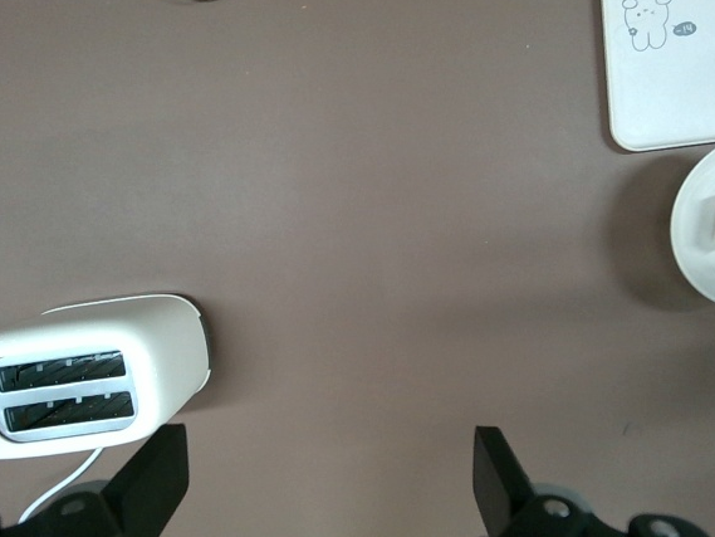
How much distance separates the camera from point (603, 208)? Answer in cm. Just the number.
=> 61.4
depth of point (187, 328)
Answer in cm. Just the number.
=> 57.5
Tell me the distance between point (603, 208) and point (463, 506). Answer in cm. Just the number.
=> 43.6
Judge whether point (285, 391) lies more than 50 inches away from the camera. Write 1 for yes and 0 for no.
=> 0
